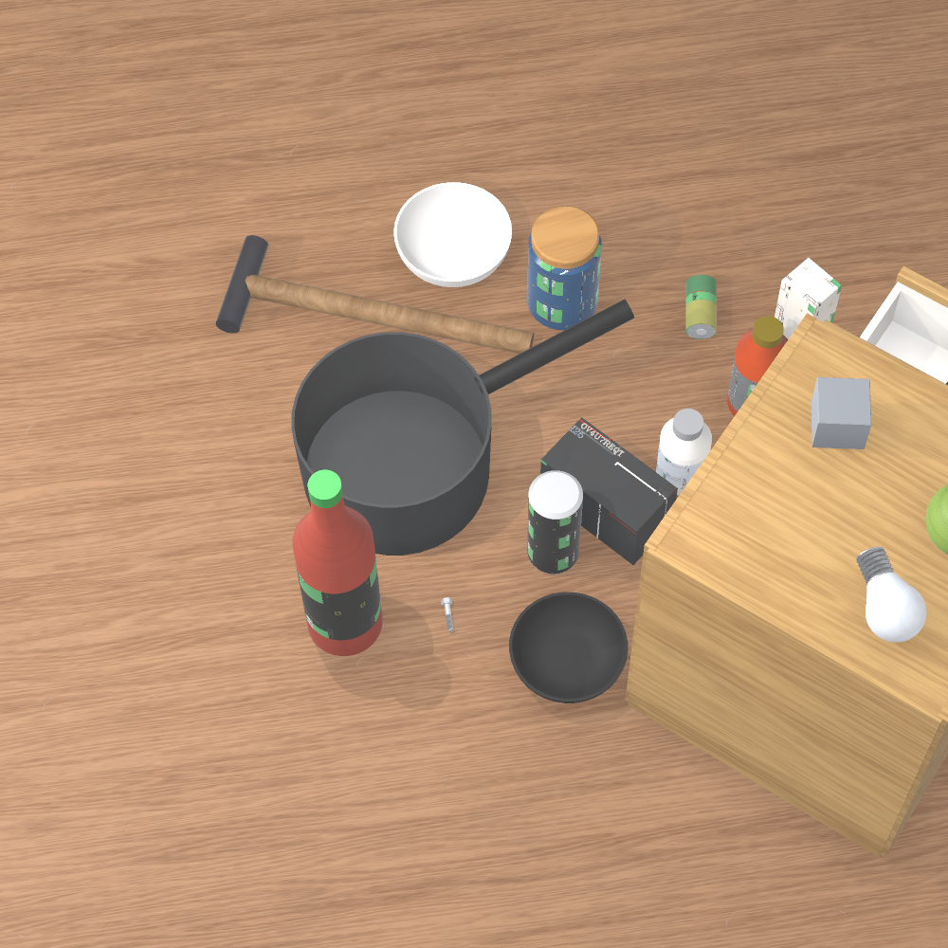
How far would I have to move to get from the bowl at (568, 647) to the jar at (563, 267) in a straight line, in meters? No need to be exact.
Approx. 0.4 metres
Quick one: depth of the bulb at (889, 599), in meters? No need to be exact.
Approx. 1.9 metres
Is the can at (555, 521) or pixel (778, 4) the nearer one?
The can at (555, 521)
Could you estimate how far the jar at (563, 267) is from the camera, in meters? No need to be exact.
Approx. 2.4 metres
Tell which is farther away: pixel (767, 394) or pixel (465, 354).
Pixel (465, 354)
